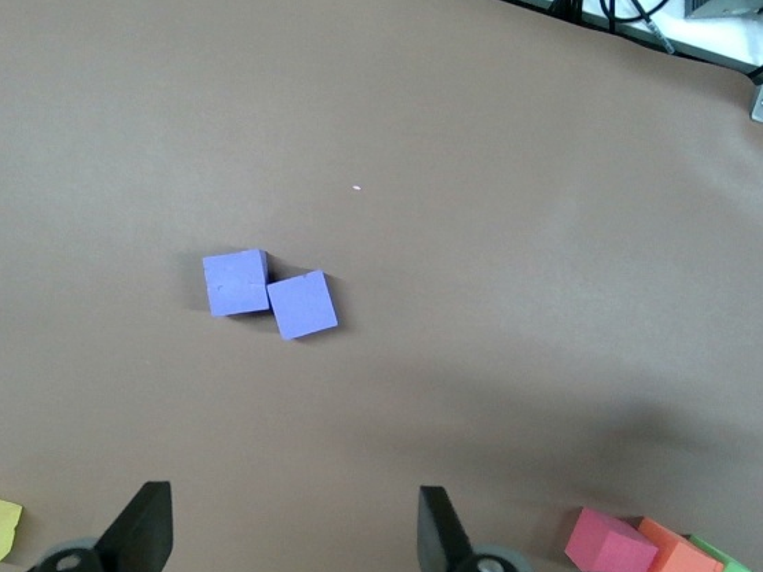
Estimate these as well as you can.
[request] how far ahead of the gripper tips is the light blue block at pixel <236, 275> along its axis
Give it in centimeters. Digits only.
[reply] 38.1
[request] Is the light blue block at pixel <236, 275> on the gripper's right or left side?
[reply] left
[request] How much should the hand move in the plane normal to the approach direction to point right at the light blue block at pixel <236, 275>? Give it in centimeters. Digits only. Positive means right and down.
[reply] [-8.3, -7.6]
